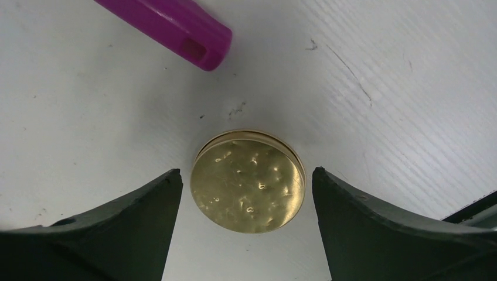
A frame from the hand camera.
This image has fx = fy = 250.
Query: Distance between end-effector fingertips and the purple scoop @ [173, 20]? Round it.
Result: I'd put it at 9 cm.
